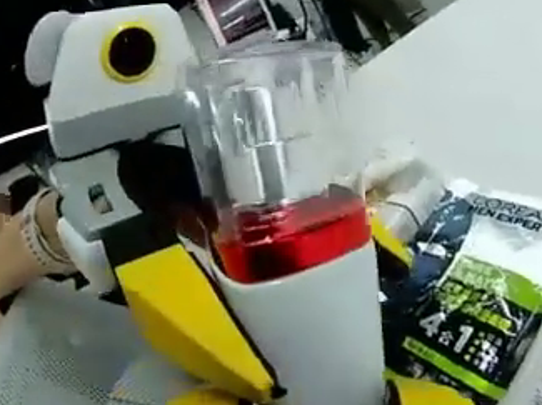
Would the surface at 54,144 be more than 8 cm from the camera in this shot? yes
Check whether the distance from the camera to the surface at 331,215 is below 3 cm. no
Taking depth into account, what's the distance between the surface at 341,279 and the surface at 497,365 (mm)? That's roughly 133 mm.
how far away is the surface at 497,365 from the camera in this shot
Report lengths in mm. Estimated at 137 mm.
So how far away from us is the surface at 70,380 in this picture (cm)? 22.9 cm, roughly.
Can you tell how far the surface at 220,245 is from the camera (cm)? That's 8.1 cm.
